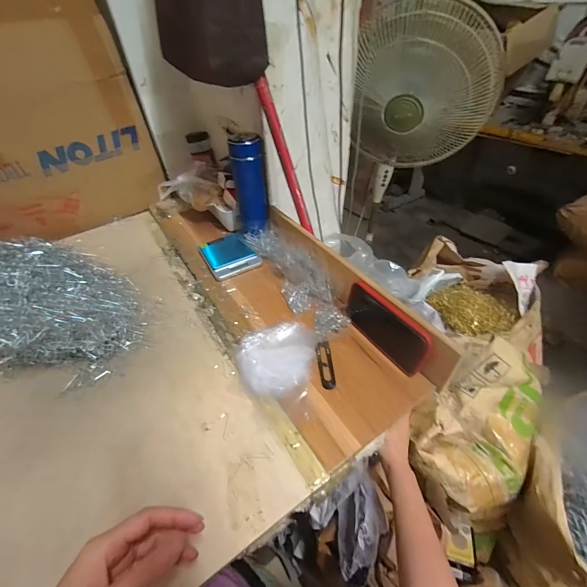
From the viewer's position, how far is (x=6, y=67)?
0.587 metres

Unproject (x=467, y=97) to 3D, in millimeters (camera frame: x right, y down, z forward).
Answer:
(424, -477, 744)

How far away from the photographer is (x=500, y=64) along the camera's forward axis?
69.9cm

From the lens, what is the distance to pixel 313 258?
1.876 feet

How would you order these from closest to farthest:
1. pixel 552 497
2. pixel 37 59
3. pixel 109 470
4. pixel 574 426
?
pixel 109 470, pixel 552 497, pixel 574 426, pixel 37 59

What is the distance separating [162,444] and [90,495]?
88 mm

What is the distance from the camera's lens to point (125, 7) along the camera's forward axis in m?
0.604

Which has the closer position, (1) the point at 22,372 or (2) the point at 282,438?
(2) the point at 282,438

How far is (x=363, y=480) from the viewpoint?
0.529 meters

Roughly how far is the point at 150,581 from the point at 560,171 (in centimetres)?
225.4

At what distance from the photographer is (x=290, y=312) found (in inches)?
21.42

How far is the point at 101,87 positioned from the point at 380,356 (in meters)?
0.776

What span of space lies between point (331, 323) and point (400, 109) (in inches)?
24.32

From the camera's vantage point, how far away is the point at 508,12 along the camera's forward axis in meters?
1.532

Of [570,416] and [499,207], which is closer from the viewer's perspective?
[570,416]

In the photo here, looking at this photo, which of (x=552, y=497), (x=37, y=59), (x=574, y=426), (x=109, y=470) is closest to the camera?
(x=109, y=470)

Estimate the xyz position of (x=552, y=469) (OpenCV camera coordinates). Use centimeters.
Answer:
(42.5, 28.8, 50.0)

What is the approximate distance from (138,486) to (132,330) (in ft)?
0.746

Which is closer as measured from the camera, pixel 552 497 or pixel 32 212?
pixel 552 497

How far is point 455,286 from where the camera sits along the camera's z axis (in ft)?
2.851

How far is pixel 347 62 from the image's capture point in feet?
1.930

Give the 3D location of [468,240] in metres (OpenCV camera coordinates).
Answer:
(1.139, -0.347, 1.985)

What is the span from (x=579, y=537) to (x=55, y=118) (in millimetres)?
1295
